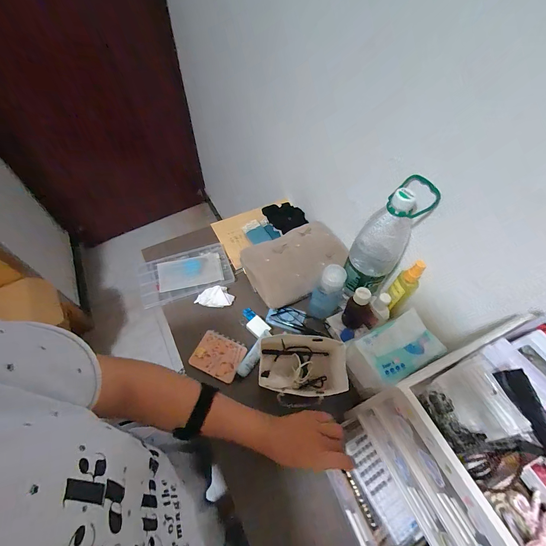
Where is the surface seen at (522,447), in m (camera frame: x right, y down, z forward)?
(0.230, 0.161, 0.250)

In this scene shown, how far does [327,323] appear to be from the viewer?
600 mm

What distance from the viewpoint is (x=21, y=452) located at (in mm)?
188

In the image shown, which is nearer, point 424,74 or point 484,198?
point 424,74

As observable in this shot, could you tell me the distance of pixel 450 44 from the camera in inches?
14.55

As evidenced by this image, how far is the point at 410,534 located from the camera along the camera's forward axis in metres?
0.403

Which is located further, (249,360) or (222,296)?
(222,296)

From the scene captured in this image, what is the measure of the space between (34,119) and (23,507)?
111.7 centimetres

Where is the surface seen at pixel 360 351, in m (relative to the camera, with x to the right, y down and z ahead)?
(0.151, 0.134, 0.463)

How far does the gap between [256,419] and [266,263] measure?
0.325 metres

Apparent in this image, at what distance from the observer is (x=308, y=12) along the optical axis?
23.4 centimetres

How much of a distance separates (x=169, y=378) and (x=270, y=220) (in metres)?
0.550

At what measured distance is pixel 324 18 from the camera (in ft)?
0.844

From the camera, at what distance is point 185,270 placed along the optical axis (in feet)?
2.239

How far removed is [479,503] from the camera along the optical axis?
257 millimetres

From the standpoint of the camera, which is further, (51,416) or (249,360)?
(249,360)

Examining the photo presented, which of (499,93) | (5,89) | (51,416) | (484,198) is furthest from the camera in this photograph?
(5,89)

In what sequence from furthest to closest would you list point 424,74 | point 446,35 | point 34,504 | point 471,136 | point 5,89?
point 5,89
point 471,136
point 424,74
point 446,35
point 34,504

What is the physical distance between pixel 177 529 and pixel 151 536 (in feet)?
0.139

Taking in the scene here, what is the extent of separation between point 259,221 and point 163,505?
0.655m

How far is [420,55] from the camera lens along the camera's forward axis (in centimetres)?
37.5

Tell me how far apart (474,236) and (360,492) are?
60.4 cm

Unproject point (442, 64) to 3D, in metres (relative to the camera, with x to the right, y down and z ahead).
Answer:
(0.248, -0.307, 0.397)
